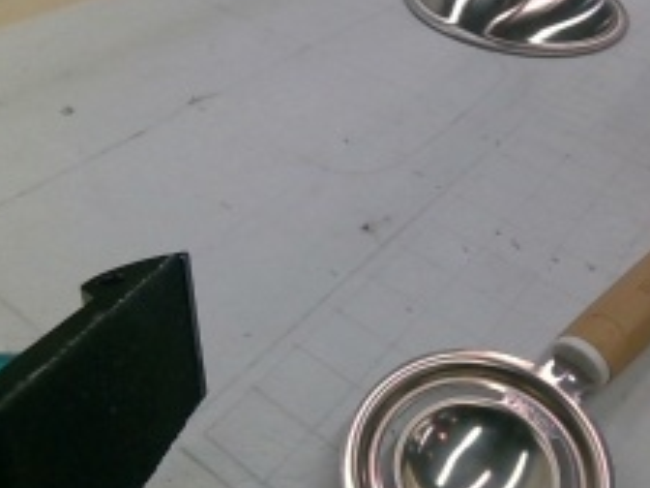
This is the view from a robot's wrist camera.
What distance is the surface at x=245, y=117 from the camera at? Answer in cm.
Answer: 30.5
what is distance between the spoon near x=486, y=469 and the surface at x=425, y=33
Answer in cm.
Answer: 27.8
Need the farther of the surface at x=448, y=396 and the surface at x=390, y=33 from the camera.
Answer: surface at x=390, y=33
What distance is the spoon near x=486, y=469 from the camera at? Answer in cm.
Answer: 17.1
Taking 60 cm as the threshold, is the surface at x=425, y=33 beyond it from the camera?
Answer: nope
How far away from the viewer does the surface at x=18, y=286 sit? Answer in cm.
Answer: 23.0
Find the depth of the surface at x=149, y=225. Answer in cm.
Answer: 25.1
